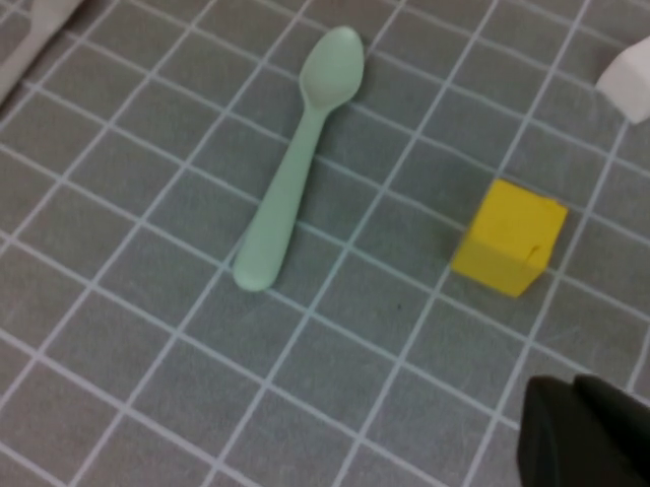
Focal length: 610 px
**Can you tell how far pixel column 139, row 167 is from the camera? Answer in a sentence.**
The z-distance from the camera to pixel column 139, row 167 is 31.9 centimeters.

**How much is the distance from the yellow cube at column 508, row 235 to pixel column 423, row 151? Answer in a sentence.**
A string stretched from the yellow cube at column 508, row 235 to pixel column 423, row 151 would measure 8.0 centimeters.

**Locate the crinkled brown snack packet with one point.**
I can't see the crinkled brown snack packet here.

